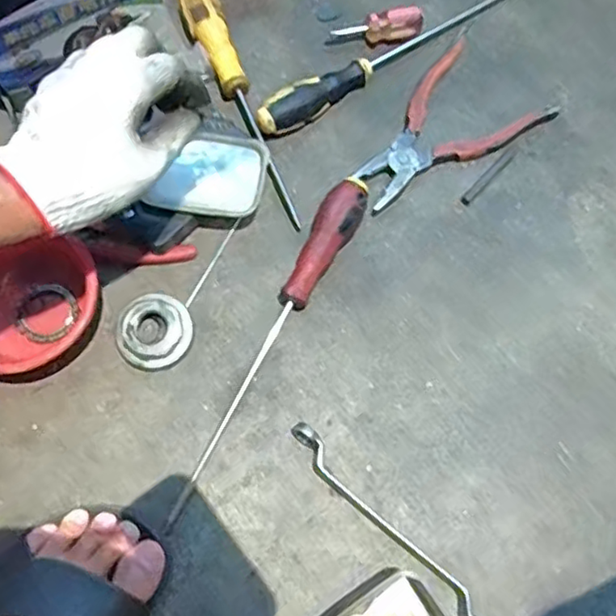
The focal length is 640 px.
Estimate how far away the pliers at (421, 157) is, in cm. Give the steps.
Opposite edges: (372, 212), (560, 108)
Real size across the line of sight ~ 18.8 cm
Size in the image = sqrt((560 - 372)**2 + (212 - 108)**2) = 215 px
Depth = focal length * real size / size in the image = 640 * 18.8 / 215 = 56.0 cm
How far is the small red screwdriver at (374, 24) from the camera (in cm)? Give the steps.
Opposite edges: (330, 39), (423, 15)
Real size across the line of sight ~ 8.7 cm
Size in the image = sqrt((423 - 330)**2 + (39 - 15)**2) = 96 px
Depth = focal length * real size / size in the image = 640 * 8.7 / 96 = 58.0 cm
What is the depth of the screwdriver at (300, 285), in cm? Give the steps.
Opposite edges: (367, 186), (165, 525)
Real size across the line of sight ~ 30.3 cm
Size in the image = sqrt((367 - 165)**2 + (525 - 186)**2) = 395 px
Depth = focal length * real size / size in the image = 640 * 30.3 / 395 = 49.1 cm
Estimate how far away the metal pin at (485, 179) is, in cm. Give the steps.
Opposite edges: (517, 147), (462, 203)
Real size across the line of sight ~ 6.7 cm
Size in the image = sqrt((517 - 462)**2 + (203 - 147)**2) = 78 px
Depth = focal length * real size / size in the image = 640 * 6.7 / 78 = 55.0 cm
